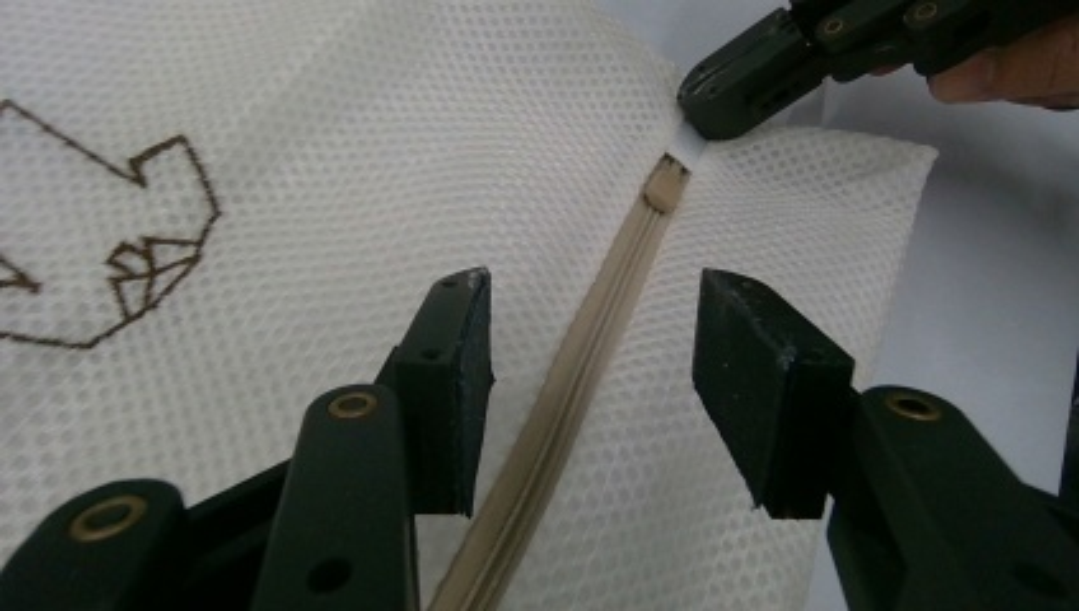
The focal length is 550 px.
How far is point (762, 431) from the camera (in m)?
0.08
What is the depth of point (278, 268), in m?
0.14
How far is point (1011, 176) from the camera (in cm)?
22.9
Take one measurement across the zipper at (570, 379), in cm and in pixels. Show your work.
Physical span ≈ 1.2 cm
Edges: (551, 369), (594, 391)
Apparent span = √((594 - 551)² + (391 - 369)²) = 48 px
